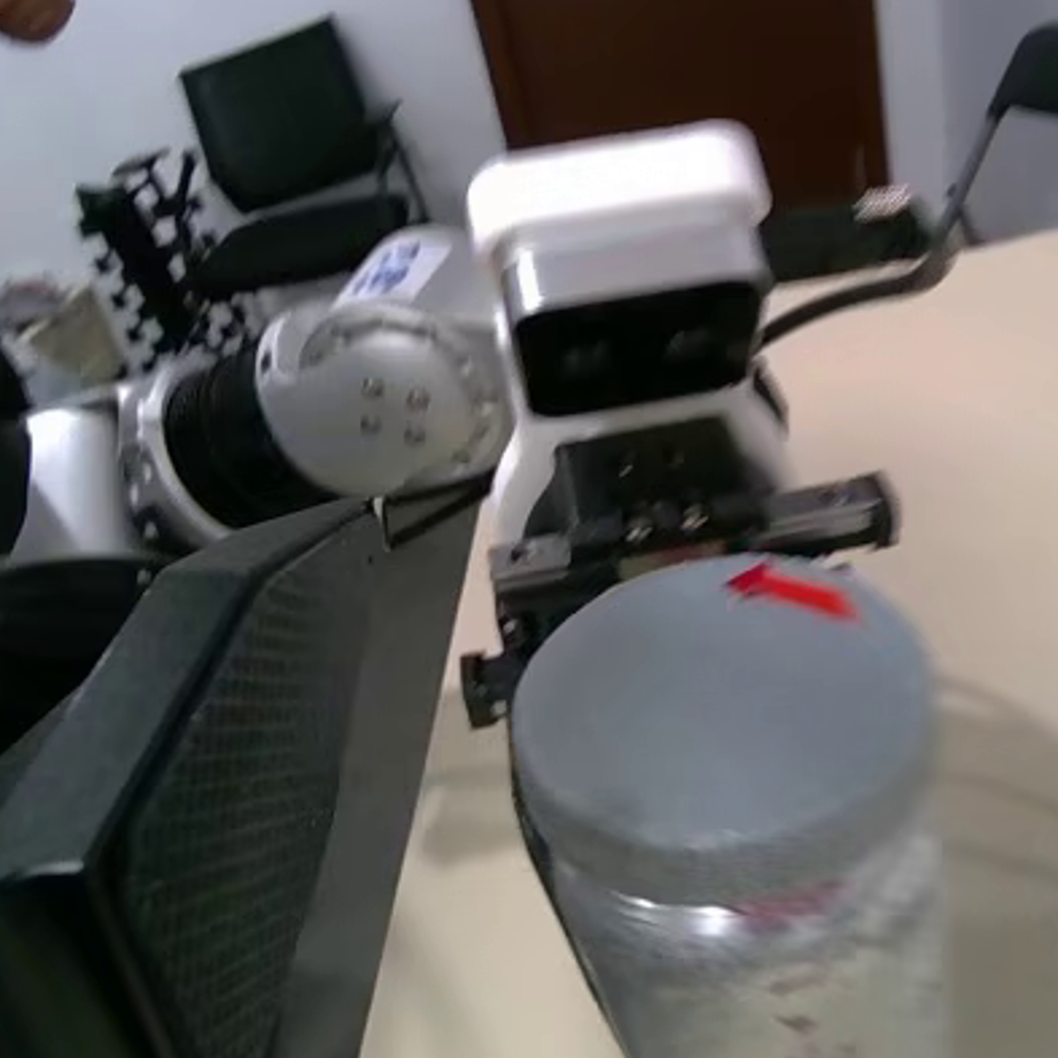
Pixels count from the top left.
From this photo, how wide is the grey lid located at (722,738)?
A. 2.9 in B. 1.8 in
B
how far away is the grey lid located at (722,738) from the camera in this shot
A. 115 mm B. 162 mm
A
